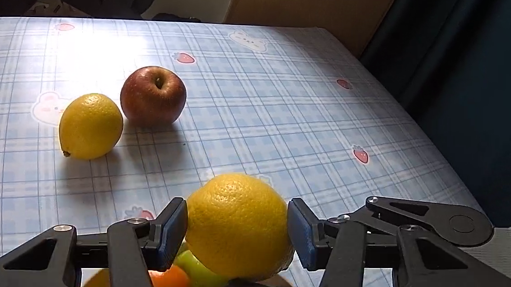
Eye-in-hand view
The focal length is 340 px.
From where this photo was taken, how far away is the red apple at (x=153, y=94)? Answer in cm.

31.4cm

Am I right that the red apple at (x=153, y=94) is wider than 11cm?

no

What's the depth of the round yellow lemon at (x=236, y=234) in this frame? Answer in cm.

14.9cm

